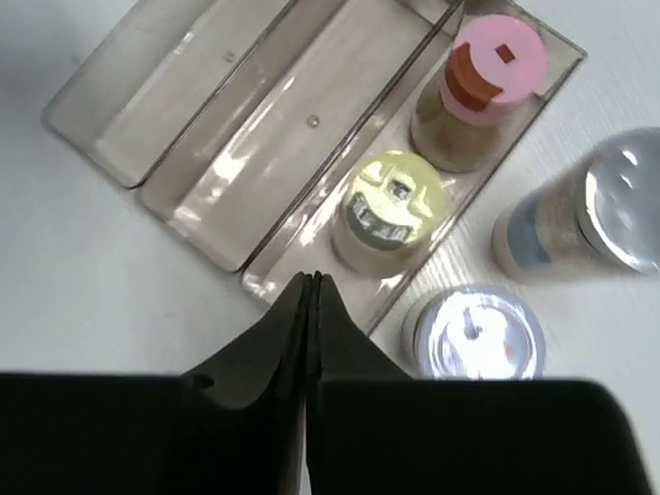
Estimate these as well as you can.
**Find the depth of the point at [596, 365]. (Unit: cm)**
Approximately 34 cm.

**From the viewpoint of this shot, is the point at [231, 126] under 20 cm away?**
no

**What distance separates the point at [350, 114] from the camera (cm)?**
I'd estimate 37 cm.

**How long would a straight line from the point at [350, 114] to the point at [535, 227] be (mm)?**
Around 161 mm.

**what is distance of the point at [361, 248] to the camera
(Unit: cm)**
Around 28 cm.

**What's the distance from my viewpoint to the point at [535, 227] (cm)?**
The depth is 26 cm.

